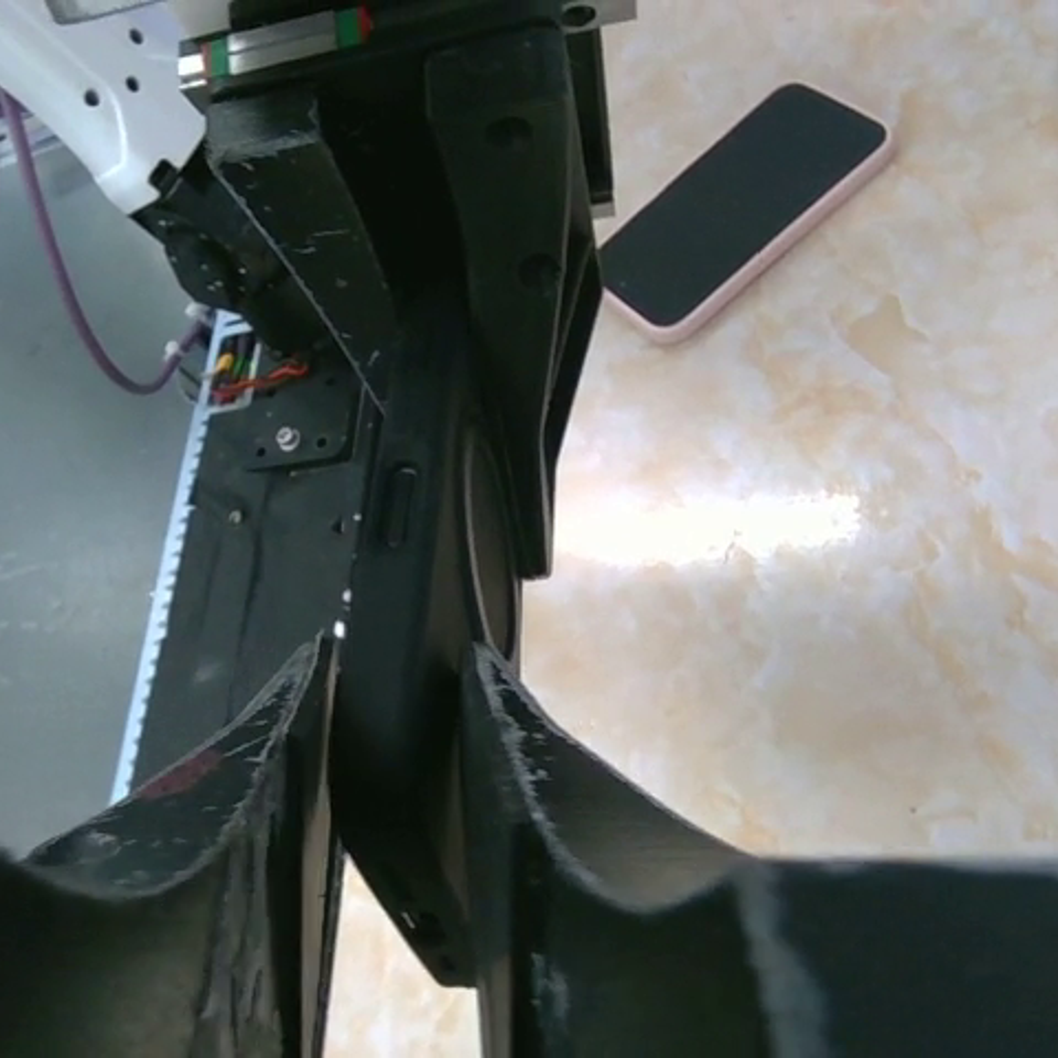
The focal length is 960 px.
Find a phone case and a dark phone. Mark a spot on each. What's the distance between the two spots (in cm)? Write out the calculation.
Phone case: at (679, 331), depth ~ 46.2 cm
Dark phone: at (803, 148), depth ~ 47.0 cm
Difference across the image ~ 11.3 cm
Depth difference = 47.0 - 46.2 = 0.8 cm
Straight-line distance = sqrt(difference across the image**2 + depth difference**2) = sqrt(11.3**2 + 0.8**2) = 11.3 cm
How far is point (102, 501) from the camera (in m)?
0.596
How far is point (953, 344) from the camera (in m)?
0.409
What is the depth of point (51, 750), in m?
0.528
